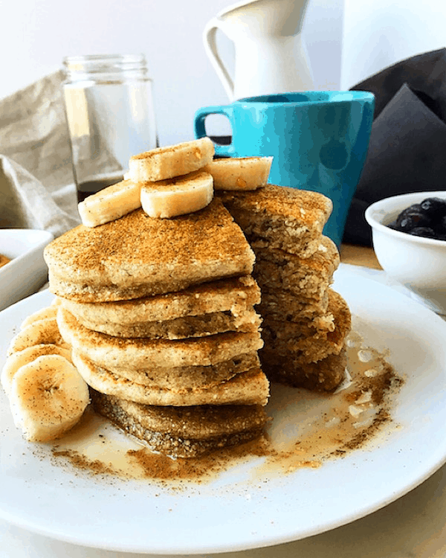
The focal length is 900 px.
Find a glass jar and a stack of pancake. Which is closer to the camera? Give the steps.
Glass jar: pixel (106, 117), depth ≈ 60.0 cm
Stack of pancake: pixel (165, 326), depth ≈ 34.7 cm
Depths: 34.7 < 60.0
Answer: stack of pancake
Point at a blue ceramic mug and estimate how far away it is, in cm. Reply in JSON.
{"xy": [303, 141], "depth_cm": 49.2}
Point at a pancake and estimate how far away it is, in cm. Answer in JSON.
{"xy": [146, 256], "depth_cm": 34.2}
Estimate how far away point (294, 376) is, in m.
0.397
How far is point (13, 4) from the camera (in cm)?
77.3
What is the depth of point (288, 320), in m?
0.396
